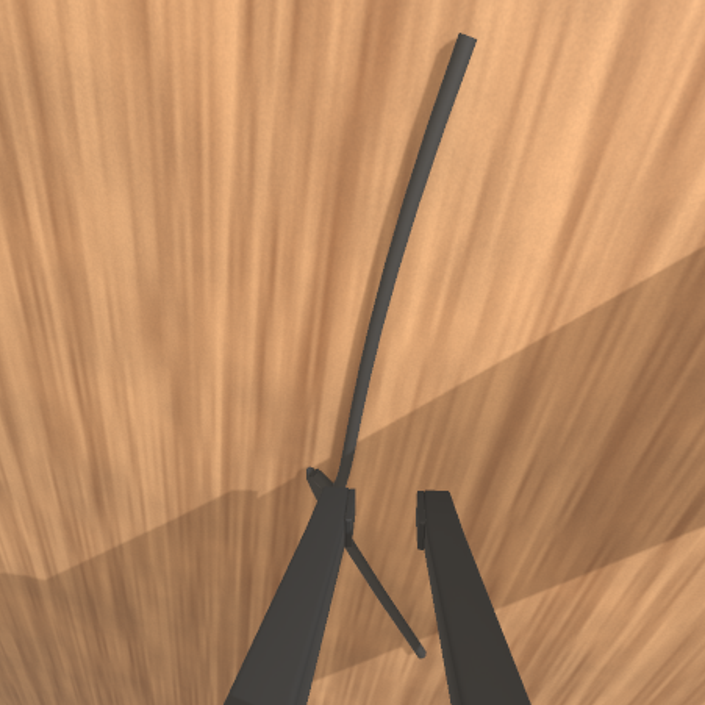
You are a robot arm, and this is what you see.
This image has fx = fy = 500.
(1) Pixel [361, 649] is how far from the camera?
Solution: 25.0 centimetres
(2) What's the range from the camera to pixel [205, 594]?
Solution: 25.2 centimetres
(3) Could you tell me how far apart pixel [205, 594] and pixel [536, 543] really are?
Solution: 16.0 centimetres
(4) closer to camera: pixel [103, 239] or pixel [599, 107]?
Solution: pixel [599, 107]
